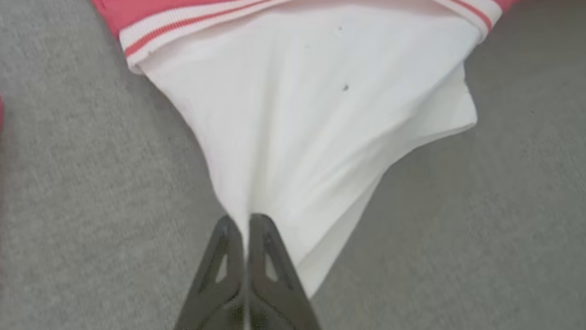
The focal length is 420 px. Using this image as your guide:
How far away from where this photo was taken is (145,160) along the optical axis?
0.531 ft

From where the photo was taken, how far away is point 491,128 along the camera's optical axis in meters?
0.223

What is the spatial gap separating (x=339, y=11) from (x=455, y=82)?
5.4 centimetres

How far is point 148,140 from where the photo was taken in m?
0.165

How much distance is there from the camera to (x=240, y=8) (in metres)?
0.174

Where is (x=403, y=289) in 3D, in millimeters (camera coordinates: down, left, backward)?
(53, -46, -181)

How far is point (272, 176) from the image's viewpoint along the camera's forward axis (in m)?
0.125

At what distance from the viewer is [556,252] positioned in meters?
0.217

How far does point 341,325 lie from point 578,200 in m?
0.149

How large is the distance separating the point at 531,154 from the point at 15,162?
23.8 centimetres

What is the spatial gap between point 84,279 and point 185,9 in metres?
0.115

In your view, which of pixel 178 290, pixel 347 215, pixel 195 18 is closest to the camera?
pixel 347 215

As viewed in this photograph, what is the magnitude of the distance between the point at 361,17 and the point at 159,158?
3.89 inches

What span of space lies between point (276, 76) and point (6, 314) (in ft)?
0.406

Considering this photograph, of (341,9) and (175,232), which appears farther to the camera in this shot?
(341,9)

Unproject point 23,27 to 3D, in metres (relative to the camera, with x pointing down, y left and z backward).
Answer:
(-0.058, 0.113, -0.167)

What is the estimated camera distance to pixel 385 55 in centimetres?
16.5

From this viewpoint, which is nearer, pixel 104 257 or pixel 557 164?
pixel 104 257

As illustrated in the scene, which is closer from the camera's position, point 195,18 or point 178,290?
point 178,290

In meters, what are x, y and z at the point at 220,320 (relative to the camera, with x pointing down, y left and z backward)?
(0.027, 0.013, -0.072)

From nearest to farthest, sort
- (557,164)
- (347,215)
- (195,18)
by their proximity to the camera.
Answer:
(347,215), (195,18), (557,164)

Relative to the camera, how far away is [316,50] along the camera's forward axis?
0.528ft

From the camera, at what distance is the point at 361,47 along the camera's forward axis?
0.544 feet
